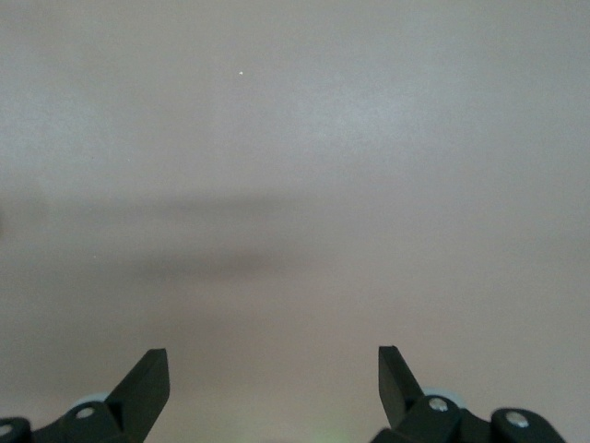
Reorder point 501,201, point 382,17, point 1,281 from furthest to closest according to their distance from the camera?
point 1,281 > point 501,201 > point 382,17

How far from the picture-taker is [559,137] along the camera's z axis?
550mm

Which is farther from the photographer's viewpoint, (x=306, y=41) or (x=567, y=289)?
(x=567, y=289)

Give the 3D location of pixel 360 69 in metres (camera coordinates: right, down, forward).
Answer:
(0.096, -0.231, 0.535)

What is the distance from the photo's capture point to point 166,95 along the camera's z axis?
0.55 m

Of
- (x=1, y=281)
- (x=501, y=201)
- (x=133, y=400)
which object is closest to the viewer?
(x=133, y=400)

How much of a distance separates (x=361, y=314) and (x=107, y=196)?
18.52 inches

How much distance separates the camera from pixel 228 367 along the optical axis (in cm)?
64.2

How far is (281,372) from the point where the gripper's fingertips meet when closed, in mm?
523

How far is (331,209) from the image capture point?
58.2cm

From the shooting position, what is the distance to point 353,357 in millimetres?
635

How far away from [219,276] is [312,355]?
0.22m

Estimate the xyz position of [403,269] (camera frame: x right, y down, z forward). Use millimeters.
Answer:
(179, 78, 601)

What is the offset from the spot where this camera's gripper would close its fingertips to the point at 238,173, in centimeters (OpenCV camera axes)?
(-8.3, -13.9, 40.7)

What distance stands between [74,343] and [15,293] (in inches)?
5.19

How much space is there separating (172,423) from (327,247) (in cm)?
44.4

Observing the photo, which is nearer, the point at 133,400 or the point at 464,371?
the point at 133,400

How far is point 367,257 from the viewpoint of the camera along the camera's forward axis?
0.60 metres

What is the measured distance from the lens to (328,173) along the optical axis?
1.867ft

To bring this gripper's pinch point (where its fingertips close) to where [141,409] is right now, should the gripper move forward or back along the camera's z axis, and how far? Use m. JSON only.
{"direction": "back", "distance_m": 0.038}

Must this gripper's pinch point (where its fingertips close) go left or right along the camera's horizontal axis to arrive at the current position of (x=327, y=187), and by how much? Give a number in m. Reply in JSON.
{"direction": "right", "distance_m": 0.060}

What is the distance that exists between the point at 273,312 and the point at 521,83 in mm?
535

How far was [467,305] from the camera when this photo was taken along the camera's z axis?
0.61 metres

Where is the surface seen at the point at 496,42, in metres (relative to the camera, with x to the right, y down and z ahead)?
(0.295, -0.267, 0.523)

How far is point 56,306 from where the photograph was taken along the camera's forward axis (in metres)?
0.62

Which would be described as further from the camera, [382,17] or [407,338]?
[407,338]

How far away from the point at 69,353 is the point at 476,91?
818mm
